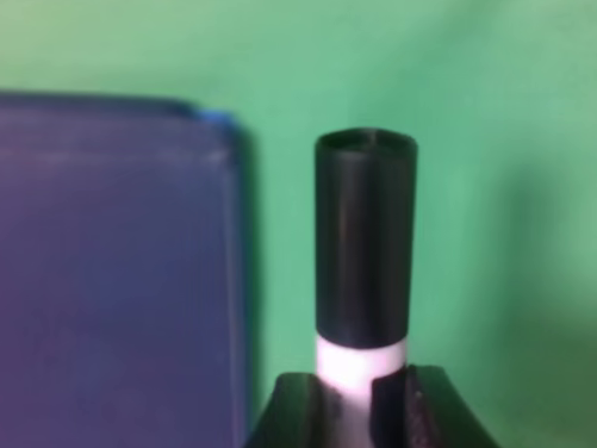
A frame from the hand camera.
Of point (477, 4) and point (255, 412), the one farther from the camera is point (255, 412).
The estimated depth of point (402, 415) from the camera is 10.9 centimeters.
distance from point (255, 412) to point (86, 143) is roughly 9.6 centimeters
Looking through the camera, point (242, 304) is about 21.7 centimeters away.
From where the picture was taken, point (19, 325) is about 22.5 centimeters away.
The distance between the lens and point (86, 143) is 20.6 centimeters.
Point (318, 95) lies at roughly 19.9 centimeters from the camera.
